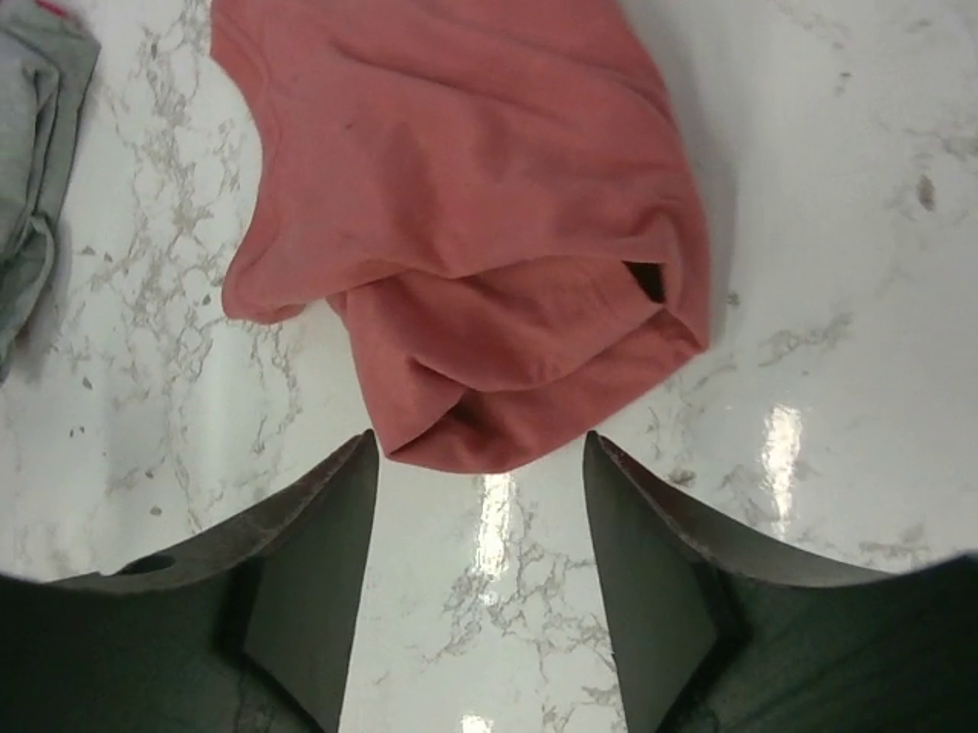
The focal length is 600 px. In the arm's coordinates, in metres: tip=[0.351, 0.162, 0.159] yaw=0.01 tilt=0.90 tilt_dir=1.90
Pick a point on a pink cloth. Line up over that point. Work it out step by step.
Pink cloth: at (474, 159)
Where the gripper would land: (591, 405)
Gap right in the picture: about -0.038 m
Gap up in the picture: about 0.104 m
Picture right, in the arm's axes = (cos(yaw), sin(yaw)) = (cos(0.01), sin(0.01)) = (1.000, 0.010)
Picture up, in the arm's axes = (-sin(yaw), cos(yaw)) = (-0.010, 1.000)
Move = gap right * picture right + gap up * picture up = -0.038 * (1.000, 0.010) + 0.104 * (-0.010, 1.000) = (-0.039, 0.104) m
Target = tip + move = (0.351, 0.162) + (-0.039, 0.104) = (0.312, 0.266) m
Distance to move = sqrt((-0.039)^2 + 0.104^2) = 0.111 m
Already lined up (within 0.02 m)? 0.111 >= 0.02, so no
